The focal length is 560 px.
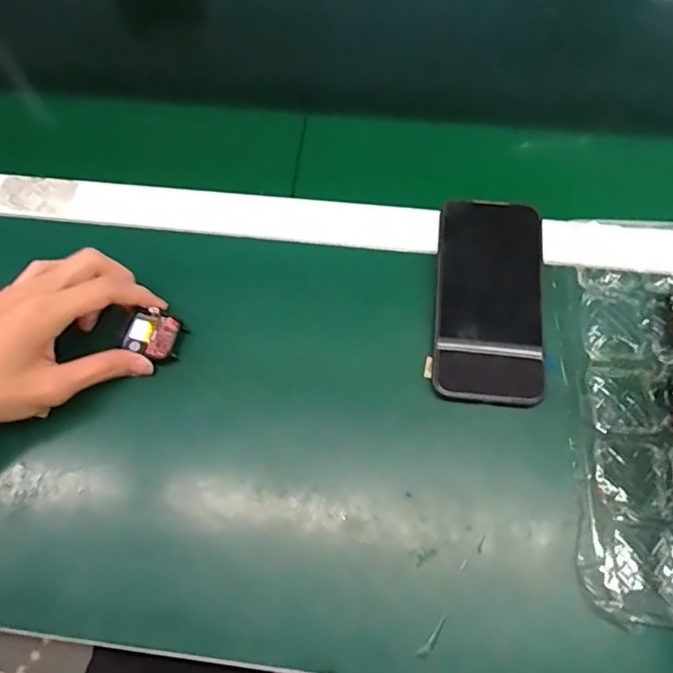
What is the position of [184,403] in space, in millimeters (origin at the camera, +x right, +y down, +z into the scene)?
(-117, 52, 431)

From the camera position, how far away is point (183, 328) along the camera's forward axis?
16.43 inches

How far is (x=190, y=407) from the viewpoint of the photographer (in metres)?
0.433

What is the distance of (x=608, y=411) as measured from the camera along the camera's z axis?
388mm

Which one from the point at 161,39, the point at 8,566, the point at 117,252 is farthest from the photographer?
the point at 161,39

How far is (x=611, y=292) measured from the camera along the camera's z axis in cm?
42.3

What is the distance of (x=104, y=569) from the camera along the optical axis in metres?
0.418

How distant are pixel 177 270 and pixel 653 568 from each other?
392mm

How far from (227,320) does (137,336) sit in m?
0.067

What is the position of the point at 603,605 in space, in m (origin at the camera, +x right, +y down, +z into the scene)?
(0.161, 0.162, 0.339)

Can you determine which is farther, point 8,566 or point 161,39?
point 161,39

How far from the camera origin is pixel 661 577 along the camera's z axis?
0.347m

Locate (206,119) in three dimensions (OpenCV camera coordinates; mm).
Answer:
(-142, -237, 611)

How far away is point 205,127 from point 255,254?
0.253 m

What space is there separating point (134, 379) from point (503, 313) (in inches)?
10.93

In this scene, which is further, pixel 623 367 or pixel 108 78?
pixel 108 78

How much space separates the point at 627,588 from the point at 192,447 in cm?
31.2

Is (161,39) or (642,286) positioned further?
(161,39)

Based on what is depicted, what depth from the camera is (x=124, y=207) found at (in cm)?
48.4

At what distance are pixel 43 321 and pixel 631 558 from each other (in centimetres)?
40.1

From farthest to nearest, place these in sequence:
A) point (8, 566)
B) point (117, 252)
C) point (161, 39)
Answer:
point (161, 39), point (117, 252), point (8, 566)

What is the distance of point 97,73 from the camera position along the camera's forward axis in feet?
4.179

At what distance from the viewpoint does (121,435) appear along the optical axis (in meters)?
0.422
